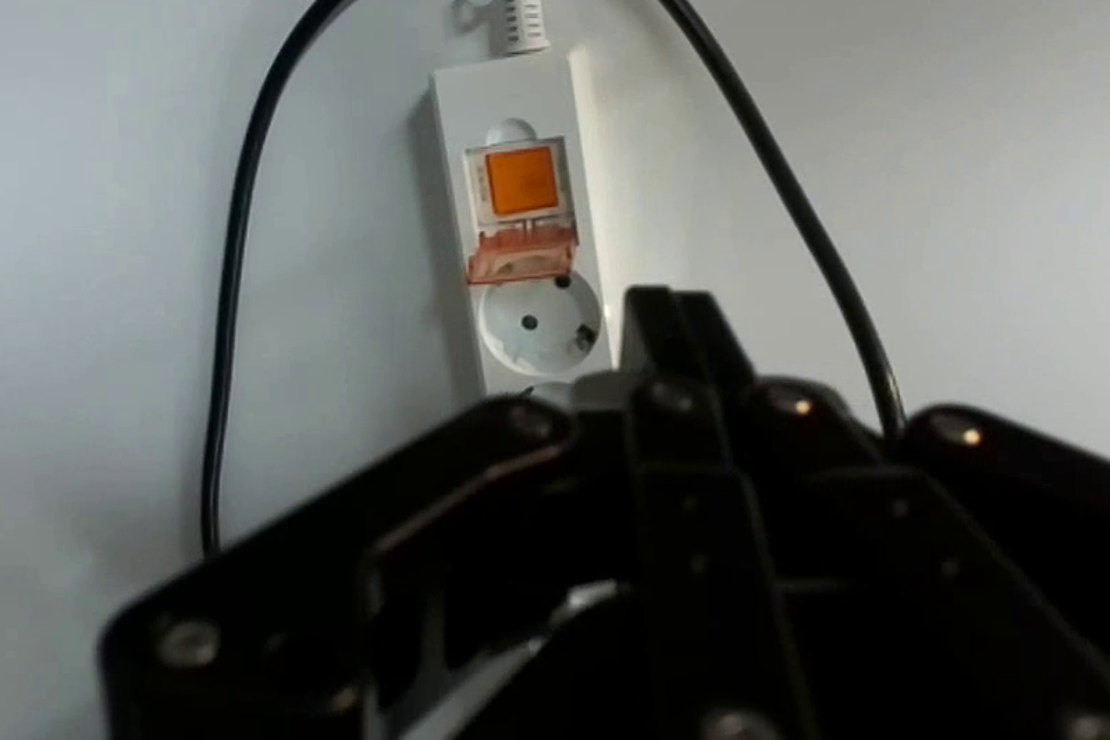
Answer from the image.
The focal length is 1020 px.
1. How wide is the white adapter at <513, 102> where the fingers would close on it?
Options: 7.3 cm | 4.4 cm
4.4 cm
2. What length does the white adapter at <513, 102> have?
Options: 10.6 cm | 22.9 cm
10.6 cm
